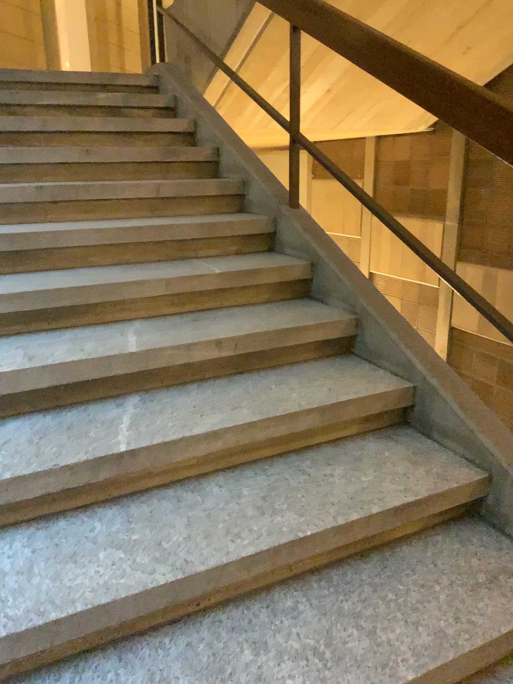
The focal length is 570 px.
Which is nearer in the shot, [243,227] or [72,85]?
[243,227]

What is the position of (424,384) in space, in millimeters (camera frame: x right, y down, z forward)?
(540, 160, 1810)

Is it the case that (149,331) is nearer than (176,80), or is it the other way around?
(149,331)

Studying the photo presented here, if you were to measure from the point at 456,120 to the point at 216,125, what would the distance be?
5.93 ft

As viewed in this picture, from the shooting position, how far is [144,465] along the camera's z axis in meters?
1.50

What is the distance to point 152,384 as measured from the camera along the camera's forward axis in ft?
5.93

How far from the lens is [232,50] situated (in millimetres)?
3312

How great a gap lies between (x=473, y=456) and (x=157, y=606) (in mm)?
964

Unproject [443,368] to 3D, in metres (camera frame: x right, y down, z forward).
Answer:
(0.61, 0.11, 1.85)

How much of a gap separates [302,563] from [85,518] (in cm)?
55

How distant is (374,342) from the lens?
2.01 m

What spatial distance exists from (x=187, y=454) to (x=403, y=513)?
60cm

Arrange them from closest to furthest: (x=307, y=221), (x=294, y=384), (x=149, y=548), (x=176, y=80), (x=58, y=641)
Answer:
(x=58, y=641), (x=149, y=548), (x=294, y=384), (x=307, y=221), (x=176, y=80)

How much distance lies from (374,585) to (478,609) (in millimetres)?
240

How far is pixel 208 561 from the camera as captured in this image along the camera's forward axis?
1271mm

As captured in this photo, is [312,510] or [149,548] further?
[312,510]

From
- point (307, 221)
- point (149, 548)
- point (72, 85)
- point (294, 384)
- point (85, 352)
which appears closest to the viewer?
point (149, 548)

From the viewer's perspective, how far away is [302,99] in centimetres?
388

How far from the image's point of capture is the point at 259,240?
2.56 meters

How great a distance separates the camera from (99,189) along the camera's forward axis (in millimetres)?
2545

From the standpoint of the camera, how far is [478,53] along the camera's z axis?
152 inches

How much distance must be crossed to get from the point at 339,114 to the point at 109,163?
216 centimetres

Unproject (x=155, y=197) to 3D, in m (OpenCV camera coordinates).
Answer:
(-0.46, -0.63, 2.62)
